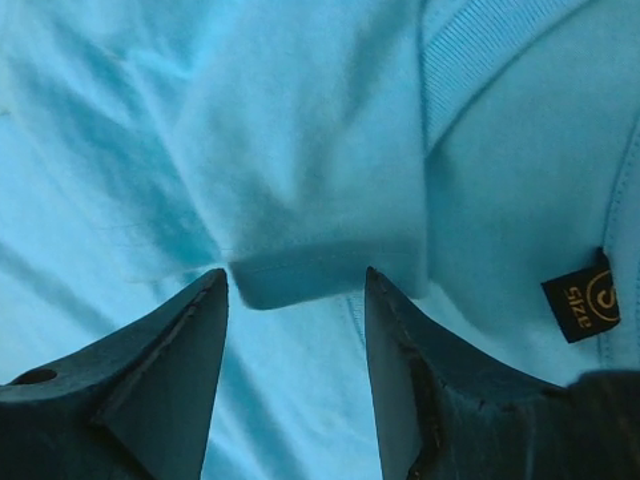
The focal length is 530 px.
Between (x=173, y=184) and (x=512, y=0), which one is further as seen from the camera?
(x=173, y=184)

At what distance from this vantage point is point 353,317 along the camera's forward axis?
0.171 meters

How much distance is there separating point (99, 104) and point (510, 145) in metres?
0.129

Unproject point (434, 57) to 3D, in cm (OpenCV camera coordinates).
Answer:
(2.8, -4.5, 12.6)

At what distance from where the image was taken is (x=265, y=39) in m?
0.131

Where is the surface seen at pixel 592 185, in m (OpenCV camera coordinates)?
(0.065, -0.013, 0.125)

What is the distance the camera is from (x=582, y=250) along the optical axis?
0.133m

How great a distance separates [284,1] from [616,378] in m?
0.117

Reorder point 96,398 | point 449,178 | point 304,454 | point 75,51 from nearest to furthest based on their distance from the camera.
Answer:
point 96,398
point 449,178
point 75,51
point 304,454

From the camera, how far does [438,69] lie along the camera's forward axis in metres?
0.127

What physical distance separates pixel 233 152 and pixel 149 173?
3.9cm

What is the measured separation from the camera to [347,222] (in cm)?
14.7

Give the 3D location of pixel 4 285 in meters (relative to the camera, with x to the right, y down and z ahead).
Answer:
(-0.168, 0.024, 0.275)

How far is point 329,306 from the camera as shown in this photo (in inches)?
6.79

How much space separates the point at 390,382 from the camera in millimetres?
97

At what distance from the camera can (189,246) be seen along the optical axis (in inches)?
6.85

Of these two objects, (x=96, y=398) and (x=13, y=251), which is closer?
(x=96, y=398)

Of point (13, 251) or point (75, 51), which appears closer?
point (75, 51)

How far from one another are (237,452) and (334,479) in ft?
0.170

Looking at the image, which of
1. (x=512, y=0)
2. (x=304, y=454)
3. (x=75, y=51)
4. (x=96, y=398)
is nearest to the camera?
(x=96, y=398)

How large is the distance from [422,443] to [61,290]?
0.227m

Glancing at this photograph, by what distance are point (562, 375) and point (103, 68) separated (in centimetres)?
16.9

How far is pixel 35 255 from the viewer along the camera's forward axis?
0.248m
